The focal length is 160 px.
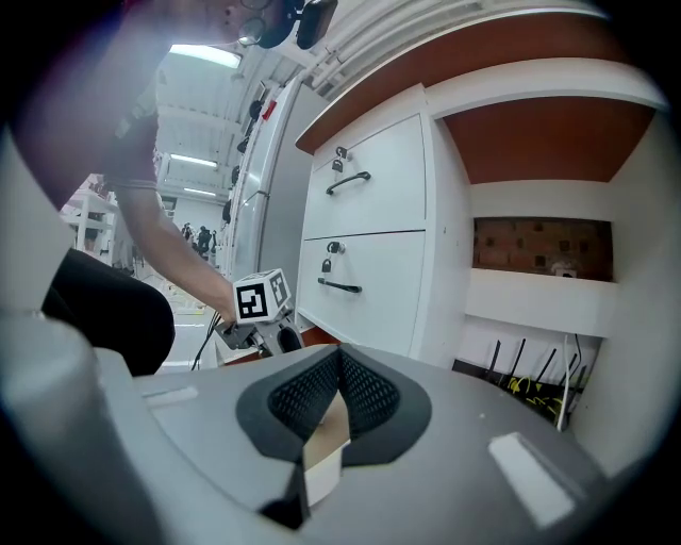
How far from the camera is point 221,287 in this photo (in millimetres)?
235

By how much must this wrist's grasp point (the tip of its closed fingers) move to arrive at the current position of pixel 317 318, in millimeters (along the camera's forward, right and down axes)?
(214, -40, 50)

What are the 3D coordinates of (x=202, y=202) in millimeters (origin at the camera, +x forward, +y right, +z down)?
(5024, -5488, -2608)

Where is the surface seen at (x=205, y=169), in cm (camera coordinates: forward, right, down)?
(359.0, -407.4, -298.0)

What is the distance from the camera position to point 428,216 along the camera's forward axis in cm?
16.7

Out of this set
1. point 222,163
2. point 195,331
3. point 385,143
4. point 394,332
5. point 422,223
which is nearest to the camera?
point 422,223

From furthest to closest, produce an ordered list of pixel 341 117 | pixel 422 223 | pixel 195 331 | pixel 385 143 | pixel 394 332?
1. pixel 195 331
2. pixel 341 117
3. pixel 385 143
4. pixel 394 332
5. pixel 422 223

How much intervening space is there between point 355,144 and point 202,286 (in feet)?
1.23

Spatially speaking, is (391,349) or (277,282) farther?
(277,282)

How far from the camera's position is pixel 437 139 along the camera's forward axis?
0.571 ft

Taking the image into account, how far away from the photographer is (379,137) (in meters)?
0.22

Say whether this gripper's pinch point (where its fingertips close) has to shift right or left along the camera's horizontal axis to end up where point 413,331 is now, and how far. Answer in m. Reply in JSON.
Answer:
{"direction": "right", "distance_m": 0.092}

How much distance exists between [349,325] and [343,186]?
0.25 meters

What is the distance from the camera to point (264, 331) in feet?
0.78

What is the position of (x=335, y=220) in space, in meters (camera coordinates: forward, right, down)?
(0.297, -0.009, -0.089)

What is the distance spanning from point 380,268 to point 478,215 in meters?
0.44

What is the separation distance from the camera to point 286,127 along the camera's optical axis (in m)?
0.66

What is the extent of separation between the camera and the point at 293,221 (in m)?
0.76

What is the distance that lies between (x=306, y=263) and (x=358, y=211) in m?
0.18

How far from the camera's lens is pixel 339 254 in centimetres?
28.1

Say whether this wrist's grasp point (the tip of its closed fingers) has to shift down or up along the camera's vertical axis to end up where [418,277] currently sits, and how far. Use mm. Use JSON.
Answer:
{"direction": "up", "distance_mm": 43}

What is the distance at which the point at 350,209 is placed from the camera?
26.8cm

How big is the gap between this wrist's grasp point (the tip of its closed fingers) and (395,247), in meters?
0.14

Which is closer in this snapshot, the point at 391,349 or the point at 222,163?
the point at 391,349

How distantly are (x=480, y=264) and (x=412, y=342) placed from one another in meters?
0.51

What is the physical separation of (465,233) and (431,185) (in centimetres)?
22.3

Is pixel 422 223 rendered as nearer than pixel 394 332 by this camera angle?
Yes
